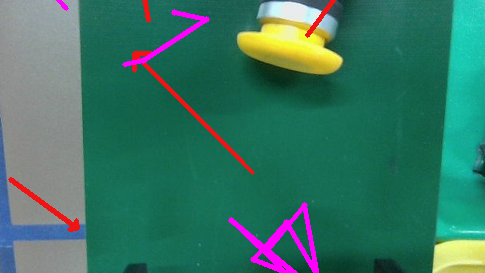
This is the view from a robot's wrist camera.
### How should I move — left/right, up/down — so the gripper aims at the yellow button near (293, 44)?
Right 0.010 metres; up 0.093 metres

